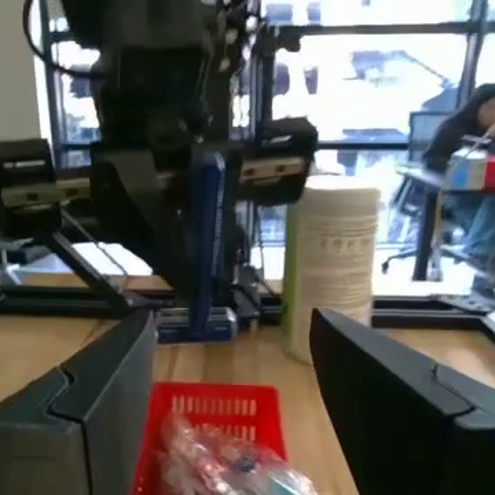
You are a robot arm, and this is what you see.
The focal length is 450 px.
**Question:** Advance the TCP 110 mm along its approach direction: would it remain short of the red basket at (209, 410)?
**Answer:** Yes.

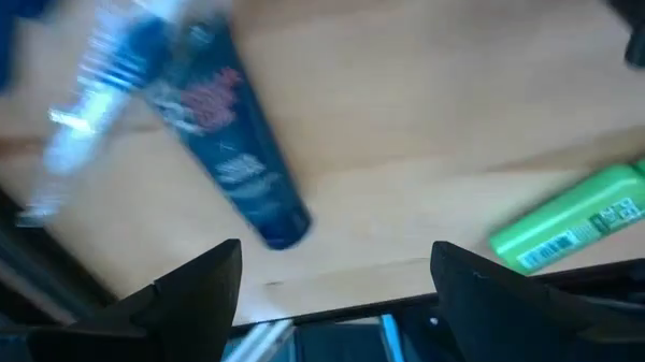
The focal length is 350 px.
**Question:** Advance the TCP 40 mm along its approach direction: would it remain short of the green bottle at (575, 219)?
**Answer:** Yes.

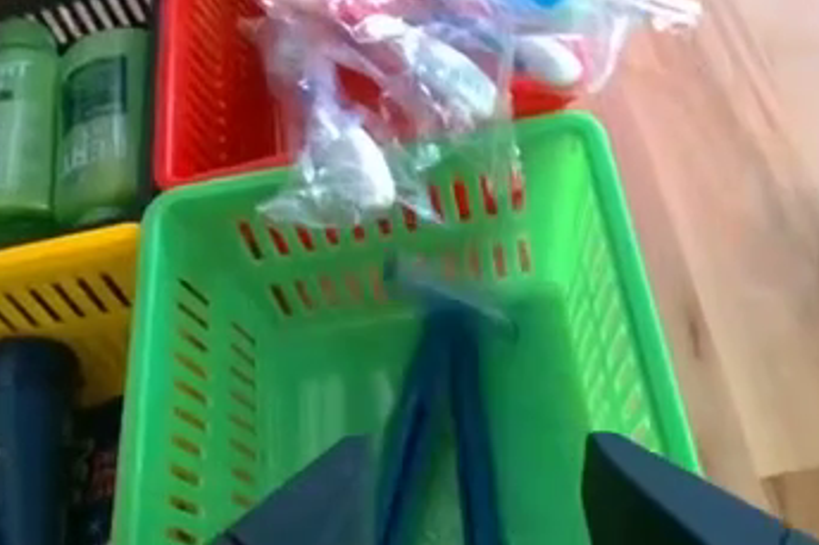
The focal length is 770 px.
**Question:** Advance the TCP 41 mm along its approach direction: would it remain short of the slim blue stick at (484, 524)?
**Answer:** Yes.

